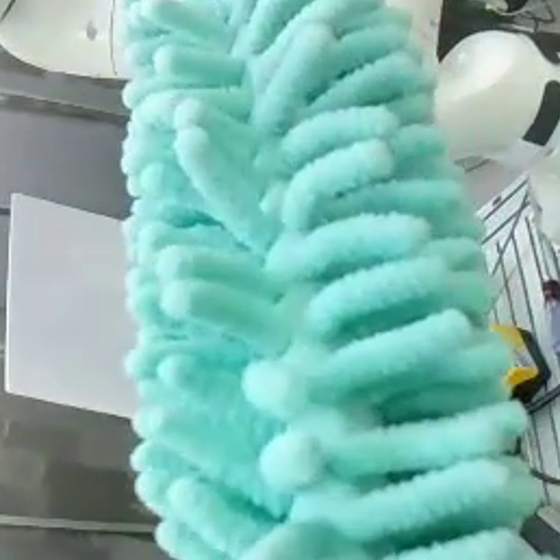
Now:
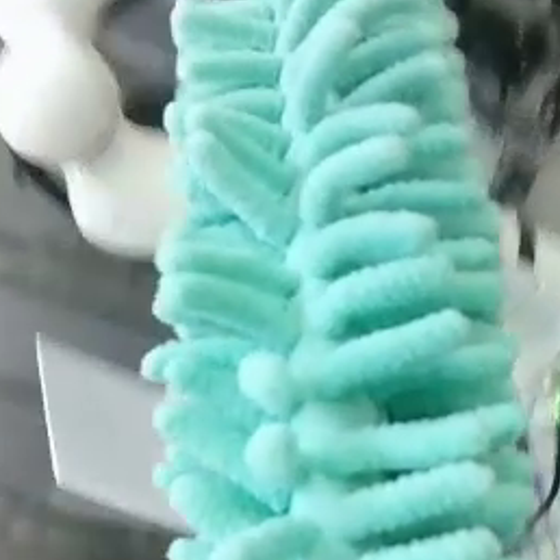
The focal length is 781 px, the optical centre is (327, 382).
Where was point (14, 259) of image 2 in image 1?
[18, 82]
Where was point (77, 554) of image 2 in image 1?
hidden
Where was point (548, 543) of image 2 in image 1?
out of view
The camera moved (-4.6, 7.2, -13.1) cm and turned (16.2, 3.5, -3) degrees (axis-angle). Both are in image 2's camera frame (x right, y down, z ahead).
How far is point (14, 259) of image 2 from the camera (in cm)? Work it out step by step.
Match in image 1: (18, 82)
Lens distortion: too large to triangulate
Depth: about 352.1 cm
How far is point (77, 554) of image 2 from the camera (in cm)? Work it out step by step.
Match in image 1: hidden, so can't triangulate
Depth: about 293.3 cm
